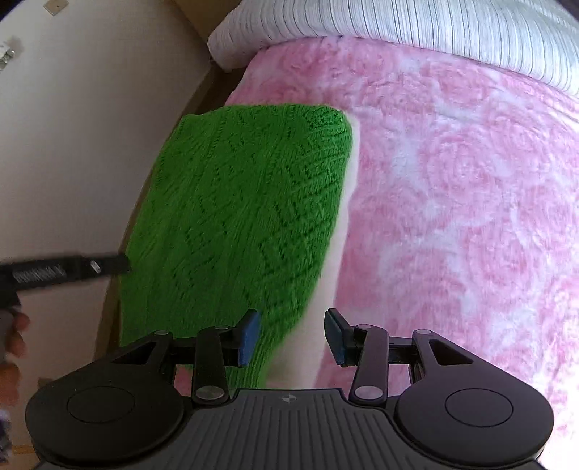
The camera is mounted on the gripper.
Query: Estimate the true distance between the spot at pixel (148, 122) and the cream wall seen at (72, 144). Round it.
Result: 47cm
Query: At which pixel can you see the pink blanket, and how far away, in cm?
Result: (470, 216), 25cm
